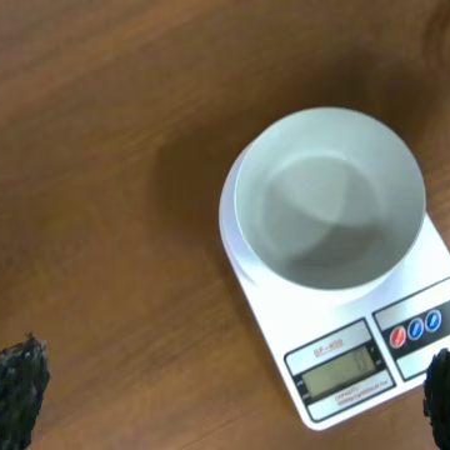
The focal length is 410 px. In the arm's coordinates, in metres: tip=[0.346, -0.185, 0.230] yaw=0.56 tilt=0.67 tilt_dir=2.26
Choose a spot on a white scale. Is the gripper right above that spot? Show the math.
White scale: at (355, 349)
Going straight down, the gripper lands at: (268, 329)
Error right in the picture ≈ 0.066 m
Error up in the picture ≈ -0.014 m
Picture right, in the arm's axes = (cos(yaw), sin(yaw)) = (cos(0.56), sin(0.56)) = (0.847, 0.531)
Picture up, in the arm's axes = (-sin(yaw), cos(yaw)) = (-0.531, 0.847)
Move = error right * picture right + error up * picture up = 0.066 * (0.847, 0.531) + (-0.014) * (-0.531, 0.847) = (0.063, 0.023) m
New position = tip + move = (0.346, -0.185) + (0.063, 0.023) = (0.409, -0.162) m
Length of the move = sqrt(0.063^2 + 0.023^2) = 0.067 m
Lined up (within 0.02 m)? 0.067 >= 0.02, so no
